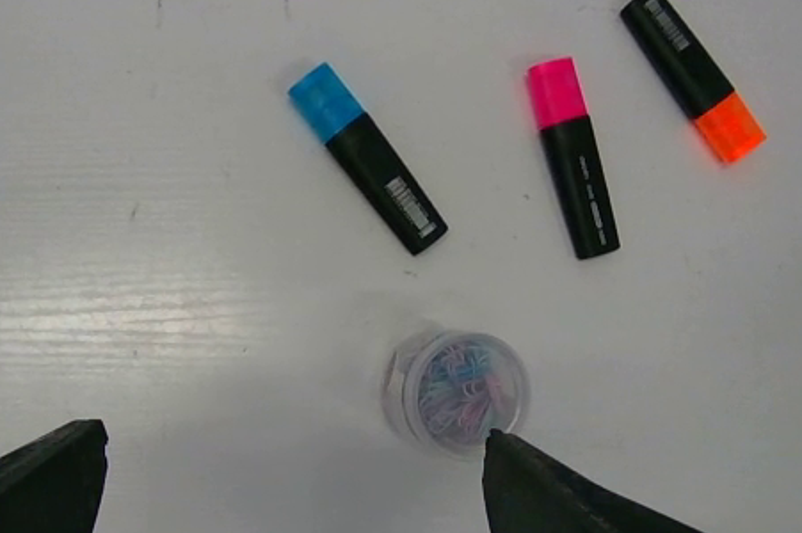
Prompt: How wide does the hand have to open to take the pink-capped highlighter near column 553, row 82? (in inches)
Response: 1.0 in

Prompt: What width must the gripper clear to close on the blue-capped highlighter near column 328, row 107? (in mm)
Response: 25 mm

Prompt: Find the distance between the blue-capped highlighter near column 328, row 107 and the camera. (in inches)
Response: 13.6 in

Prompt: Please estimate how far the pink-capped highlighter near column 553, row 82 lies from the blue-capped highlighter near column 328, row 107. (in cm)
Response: 12.1 cm

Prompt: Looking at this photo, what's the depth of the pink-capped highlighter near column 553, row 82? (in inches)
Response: 14.2 in

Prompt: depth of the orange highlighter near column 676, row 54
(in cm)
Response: 37.4 cm

